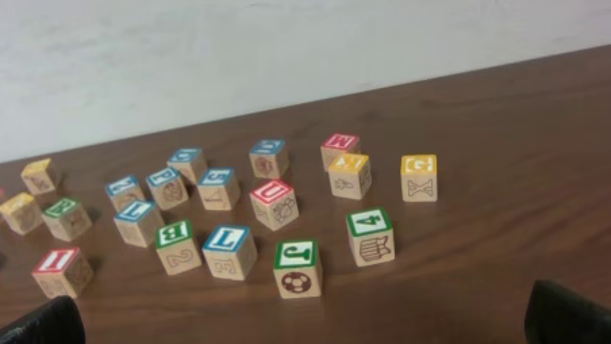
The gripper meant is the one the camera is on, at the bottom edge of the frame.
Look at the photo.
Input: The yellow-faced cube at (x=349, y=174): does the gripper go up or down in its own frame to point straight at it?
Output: Down
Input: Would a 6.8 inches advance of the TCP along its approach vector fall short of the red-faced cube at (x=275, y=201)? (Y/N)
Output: Y
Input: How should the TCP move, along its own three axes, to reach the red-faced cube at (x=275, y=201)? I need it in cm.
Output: Left 1.8 centimetres, down 11.2 centimetres, forward 26.5 centimetres
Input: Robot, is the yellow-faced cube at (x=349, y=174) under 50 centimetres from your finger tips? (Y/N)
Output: Y
